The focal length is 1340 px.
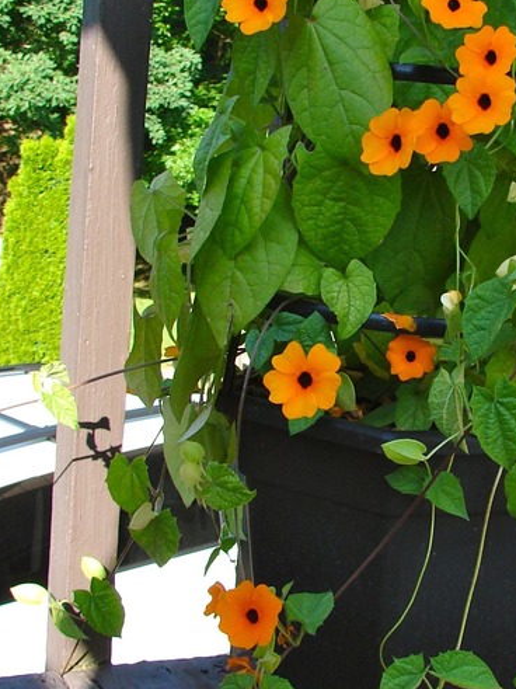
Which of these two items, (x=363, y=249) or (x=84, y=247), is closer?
(x=363, y=249)

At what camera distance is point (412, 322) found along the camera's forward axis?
1.05 m

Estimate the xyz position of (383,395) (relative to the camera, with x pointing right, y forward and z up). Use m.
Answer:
(0.11, 1.14, -0.04)

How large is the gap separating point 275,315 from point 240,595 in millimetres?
224

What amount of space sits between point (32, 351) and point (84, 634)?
9.81 meters

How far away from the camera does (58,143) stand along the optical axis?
1180 cm

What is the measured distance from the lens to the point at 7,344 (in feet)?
36.2

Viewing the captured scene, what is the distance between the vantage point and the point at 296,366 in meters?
1.01

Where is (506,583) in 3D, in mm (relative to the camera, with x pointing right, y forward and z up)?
(210, 1115, -201)

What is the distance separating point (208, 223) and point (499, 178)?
0.81 ft

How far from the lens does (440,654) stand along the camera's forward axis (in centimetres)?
104

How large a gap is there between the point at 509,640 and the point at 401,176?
1.33 feet

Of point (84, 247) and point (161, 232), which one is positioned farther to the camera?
point (84, 247)

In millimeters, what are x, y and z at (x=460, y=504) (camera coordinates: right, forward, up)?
(156, 1021, -123)

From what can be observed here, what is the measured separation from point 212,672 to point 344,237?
21.6 inches

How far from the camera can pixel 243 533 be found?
3.93 feet

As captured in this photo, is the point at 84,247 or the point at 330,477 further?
the point at 84,247

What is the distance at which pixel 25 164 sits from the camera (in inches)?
456

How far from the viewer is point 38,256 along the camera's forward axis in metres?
11.4

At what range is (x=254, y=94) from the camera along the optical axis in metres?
1.07

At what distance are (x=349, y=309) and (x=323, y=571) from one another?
0.24 meters
